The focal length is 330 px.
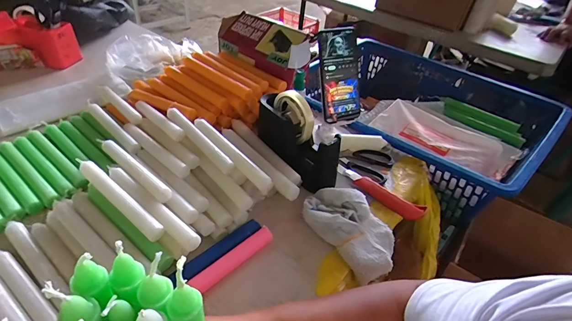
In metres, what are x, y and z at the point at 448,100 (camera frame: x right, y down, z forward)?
(0.435, -0.159, 0.885)

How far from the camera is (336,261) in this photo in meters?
0.463

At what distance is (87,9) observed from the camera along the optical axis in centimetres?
91.3

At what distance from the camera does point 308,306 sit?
366 millimetres

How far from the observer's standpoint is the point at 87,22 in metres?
0.887

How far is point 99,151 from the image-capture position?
1.898ft

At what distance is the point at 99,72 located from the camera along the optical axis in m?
0.833

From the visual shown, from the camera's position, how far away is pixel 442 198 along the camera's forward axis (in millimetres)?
688

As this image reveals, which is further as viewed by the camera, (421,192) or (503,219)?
(503,219)

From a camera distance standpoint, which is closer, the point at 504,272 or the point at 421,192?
the point at 421,192

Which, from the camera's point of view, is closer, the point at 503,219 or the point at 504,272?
the point at 503,219

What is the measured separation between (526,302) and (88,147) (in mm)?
643

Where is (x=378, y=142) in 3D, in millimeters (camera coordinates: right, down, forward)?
(184, -35, 654)

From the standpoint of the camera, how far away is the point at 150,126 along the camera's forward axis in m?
0.606

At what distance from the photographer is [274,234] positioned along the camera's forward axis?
489 millimetres

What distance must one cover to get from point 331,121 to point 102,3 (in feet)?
2.646

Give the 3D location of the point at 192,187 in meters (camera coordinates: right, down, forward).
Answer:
(-0.141, 0.041, 0.497)

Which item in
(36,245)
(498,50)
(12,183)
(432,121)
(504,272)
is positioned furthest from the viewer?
(498,50)

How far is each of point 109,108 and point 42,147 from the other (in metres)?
0.148

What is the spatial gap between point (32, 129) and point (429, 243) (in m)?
0.781

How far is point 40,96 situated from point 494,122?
3.548ft

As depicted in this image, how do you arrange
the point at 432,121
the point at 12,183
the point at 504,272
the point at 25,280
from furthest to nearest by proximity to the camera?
the point at 504,272, the point at 432,121, the point at 12,183, the point at 25,280

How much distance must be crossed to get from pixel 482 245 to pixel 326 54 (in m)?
0.712
